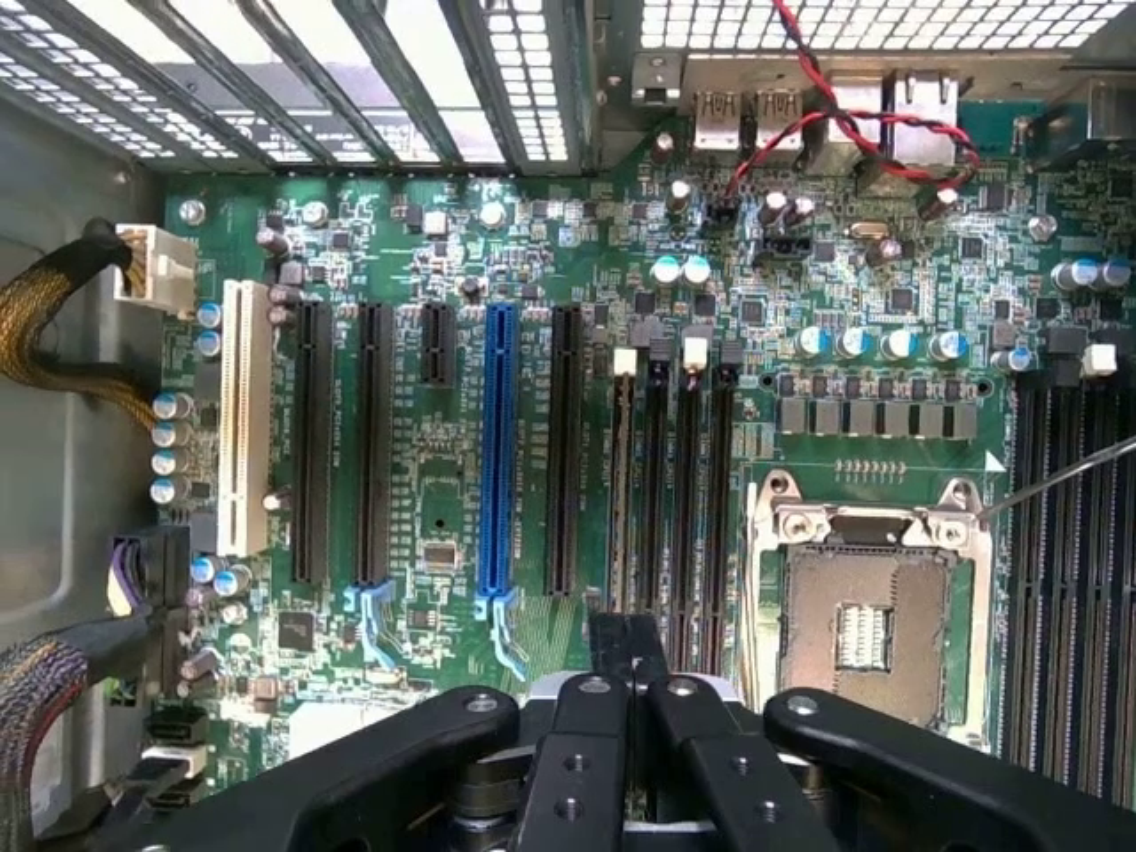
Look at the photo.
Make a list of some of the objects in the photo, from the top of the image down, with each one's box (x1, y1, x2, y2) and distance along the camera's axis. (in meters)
1. green motherboard: [165, 105, 1131, 788], 0.214 m
2. braided cable bundle: [0, 220, 154, 428], 0.163 m

